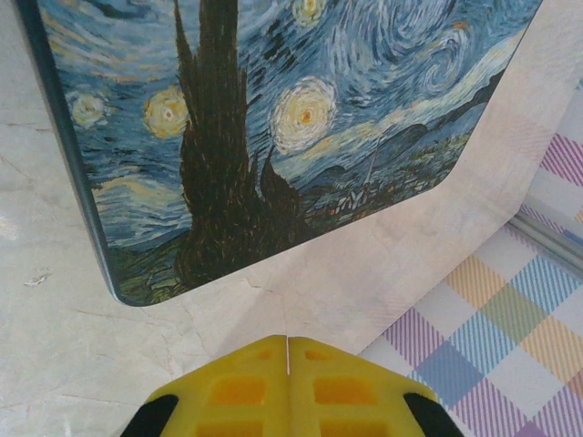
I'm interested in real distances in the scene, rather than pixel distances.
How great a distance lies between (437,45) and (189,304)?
0.221m

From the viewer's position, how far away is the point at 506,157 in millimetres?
469

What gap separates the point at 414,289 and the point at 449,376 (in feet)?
0.690

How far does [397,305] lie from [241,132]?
22.99 inches

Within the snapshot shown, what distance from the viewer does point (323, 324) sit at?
0.456 metres

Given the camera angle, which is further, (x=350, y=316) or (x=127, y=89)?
(x=350, y=316)

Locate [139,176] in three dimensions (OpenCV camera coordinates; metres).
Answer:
(-0.035, -0.010, 0.084)

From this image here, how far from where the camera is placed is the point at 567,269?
0.700 m

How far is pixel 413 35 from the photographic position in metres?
0.108

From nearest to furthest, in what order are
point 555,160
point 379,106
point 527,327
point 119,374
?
point 379,106, point 119,374, point 555,160, point 527,327

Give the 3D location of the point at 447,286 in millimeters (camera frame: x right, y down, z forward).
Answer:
(342, 141, 754)

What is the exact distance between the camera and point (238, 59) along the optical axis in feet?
0.262

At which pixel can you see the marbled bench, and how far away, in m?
(365, 282), 0.447 m

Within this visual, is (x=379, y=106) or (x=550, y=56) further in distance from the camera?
(x=550, y=56)

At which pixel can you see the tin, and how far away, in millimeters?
(273, 119), 97 millimeters

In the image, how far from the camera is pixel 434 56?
12.1 cm

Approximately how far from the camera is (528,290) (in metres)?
0.705

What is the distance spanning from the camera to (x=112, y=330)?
0.746ft

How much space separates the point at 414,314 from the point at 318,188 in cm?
70.0
